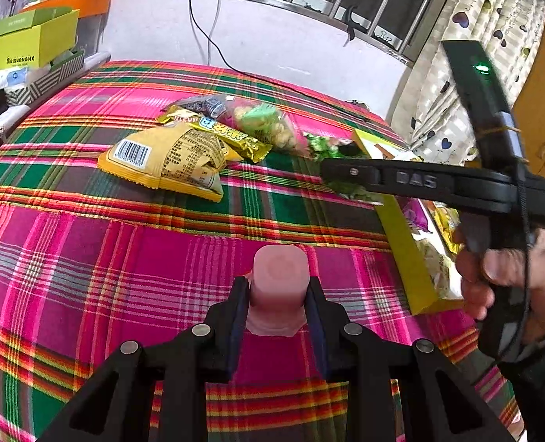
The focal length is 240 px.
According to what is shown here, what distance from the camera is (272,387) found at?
11.8cm

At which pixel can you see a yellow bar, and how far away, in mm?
(232, 134), 242 mm

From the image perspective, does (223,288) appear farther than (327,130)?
No

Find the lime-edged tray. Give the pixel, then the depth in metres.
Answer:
(409,257), 0.200 metres

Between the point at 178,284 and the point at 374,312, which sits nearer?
the point at 178,284

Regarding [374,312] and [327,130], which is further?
[327,130]

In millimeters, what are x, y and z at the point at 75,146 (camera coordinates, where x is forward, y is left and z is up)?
(188, 214, 81)

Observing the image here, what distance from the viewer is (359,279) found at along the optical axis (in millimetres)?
191

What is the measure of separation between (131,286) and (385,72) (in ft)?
2.957

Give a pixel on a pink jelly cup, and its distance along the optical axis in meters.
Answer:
(280, 279), 0.098 meters

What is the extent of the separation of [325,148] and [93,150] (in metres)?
0.229

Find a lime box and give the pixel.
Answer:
(25, 44)

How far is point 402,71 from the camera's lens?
25.30 inches

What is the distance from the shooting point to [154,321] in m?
0.123

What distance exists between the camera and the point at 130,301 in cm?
12.5

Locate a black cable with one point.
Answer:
[219,50]

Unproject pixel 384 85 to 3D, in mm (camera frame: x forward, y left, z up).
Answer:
(689, -397, 481)

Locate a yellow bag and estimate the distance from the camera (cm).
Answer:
(166,160), 14.9 cm

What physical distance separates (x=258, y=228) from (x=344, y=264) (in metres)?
0.079

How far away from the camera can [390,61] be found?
62.0 centimetres

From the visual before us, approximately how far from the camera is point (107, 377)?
48 mm

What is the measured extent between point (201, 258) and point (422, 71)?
847 millimetres

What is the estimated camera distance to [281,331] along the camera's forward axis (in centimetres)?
11.9
